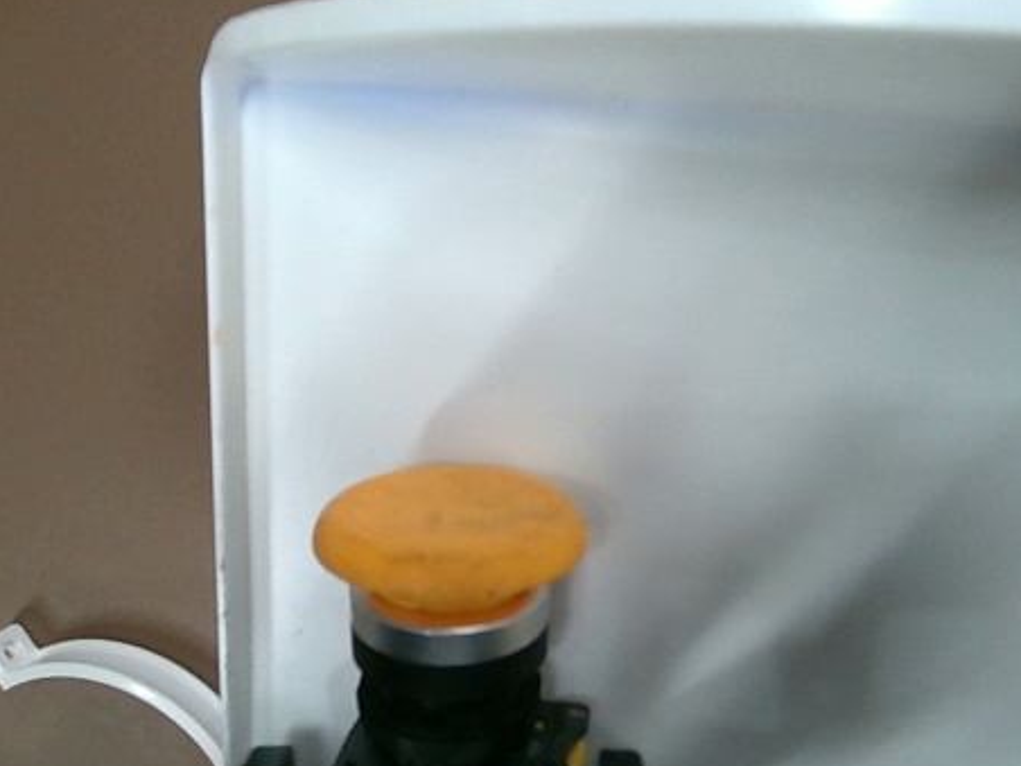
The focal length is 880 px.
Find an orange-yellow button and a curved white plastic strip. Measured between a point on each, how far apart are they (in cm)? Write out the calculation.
Orange-yellow button: at (439, 536), depth ≈ 13.2 cm
Curved white plastic strip: at (12, 656), depth ≈ 43.0 cm
Gap across the image ≈ 24.8 cm
Depth gap = 43.0 - 13.2 = 29.8 cm
Straight-line distance = √(gap across the image² + depth gap²) = √(24.8² + 29.8²) = 38.8 cm
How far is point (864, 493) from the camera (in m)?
0.139
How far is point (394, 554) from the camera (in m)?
0.130
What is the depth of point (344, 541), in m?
0.133
